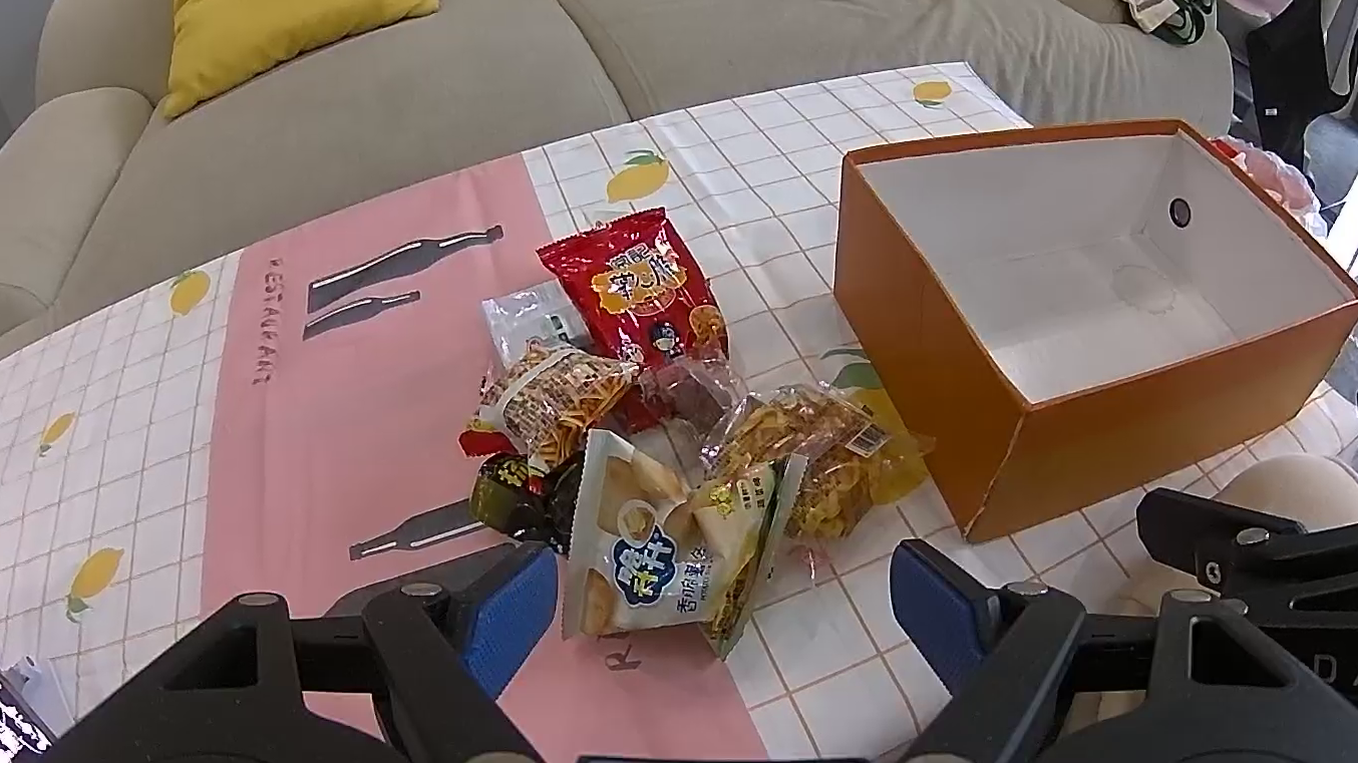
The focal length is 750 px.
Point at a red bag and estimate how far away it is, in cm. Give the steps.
Position in the image: (645, 300)
Opposite edges: (597, 225), (675, 357)
Size in the image = √((675 − 597)² + (357 − 225)²) = 153 px
Physical size ≈ 9.6 cm
Distance from the camera = focal length × physical size ÷ size in the image = 750 × 9.6 ÷ 153 = 47.1 cm
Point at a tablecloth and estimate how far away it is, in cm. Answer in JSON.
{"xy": [339, 430], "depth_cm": 45.2}
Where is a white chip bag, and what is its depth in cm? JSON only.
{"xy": [665, 560], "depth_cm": 32.8}
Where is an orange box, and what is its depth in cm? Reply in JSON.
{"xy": [1101, 450], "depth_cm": 34.5}
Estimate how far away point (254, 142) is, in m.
0.735
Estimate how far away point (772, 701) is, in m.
0.331
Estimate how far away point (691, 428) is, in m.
0.421
